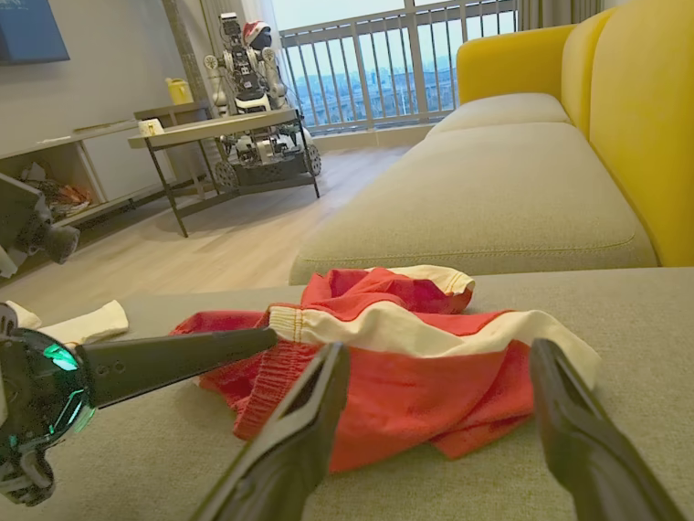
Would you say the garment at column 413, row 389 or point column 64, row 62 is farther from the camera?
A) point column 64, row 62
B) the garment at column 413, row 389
A
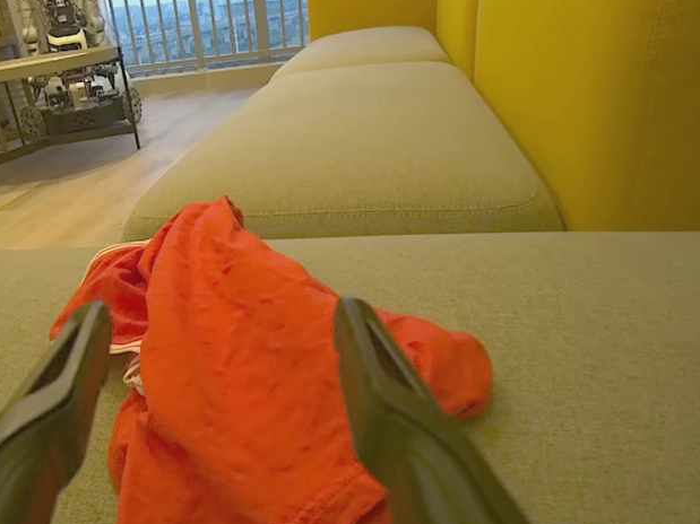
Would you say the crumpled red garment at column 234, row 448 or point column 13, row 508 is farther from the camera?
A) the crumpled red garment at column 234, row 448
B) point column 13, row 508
A
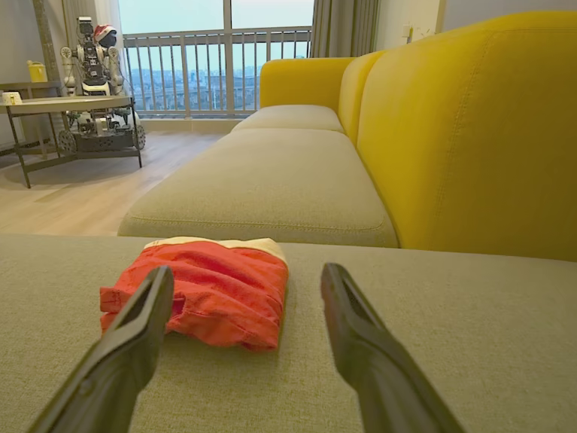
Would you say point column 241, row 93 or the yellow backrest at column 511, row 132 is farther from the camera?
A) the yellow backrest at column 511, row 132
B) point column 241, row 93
B
